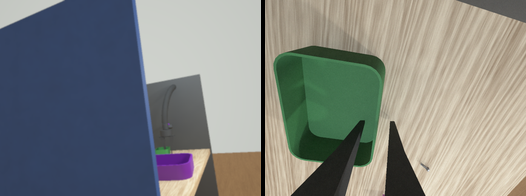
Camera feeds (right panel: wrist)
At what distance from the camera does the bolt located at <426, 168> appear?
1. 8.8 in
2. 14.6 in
1.

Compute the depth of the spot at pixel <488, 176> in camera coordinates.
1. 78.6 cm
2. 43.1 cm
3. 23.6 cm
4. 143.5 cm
3.

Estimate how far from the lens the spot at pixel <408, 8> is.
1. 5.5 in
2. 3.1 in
1.

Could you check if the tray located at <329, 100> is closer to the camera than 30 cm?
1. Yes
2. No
1.

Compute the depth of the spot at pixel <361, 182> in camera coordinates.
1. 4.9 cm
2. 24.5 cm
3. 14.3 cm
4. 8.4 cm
2.

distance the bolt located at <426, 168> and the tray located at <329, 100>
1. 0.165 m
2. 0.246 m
1.

